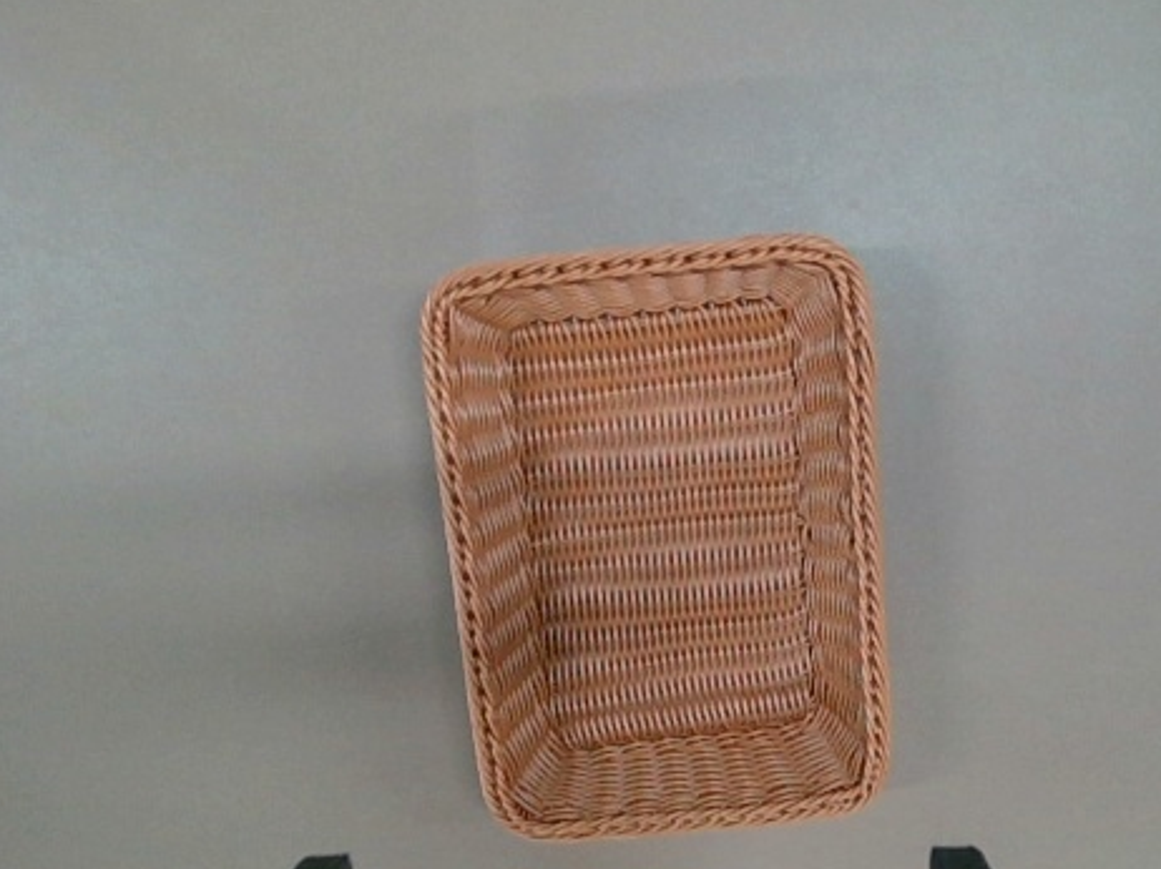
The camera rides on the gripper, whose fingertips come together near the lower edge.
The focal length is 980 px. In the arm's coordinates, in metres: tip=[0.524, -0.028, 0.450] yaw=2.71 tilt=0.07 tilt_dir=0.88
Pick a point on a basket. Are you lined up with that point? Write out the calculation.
Basket: at (649, 415)
Going straight down, the gripper lands at: (697, 478)
Error right in the picture ≈ -0.029 m
Error up in the picture ≈ 0.039 m
Picture right, in the arm's axes = (cos(yaw), sin(yaw)) = (cos(2.71), sin(2.71)) = (-0.908, 0.418)
Picture up, in the arm's axes = (-sin(yaw), cos(yaw)) = (-0.418, -0.908)
Move = error right × picture right + error up × picture up = -0.029 × (-0.908, 0.418) + 0.039 × (-0.418, -0.908) = (0.010, -0.048) m
Goal = tip + move = (0.524, -0.028) + (0.010, -0.048) = (0.534, -0.076) m
Length of the move = √(0.010² + (-0.048)²) = 0.049 m
Lined up (within 0.02 m)? 0.049 ≥ 0.02, so no
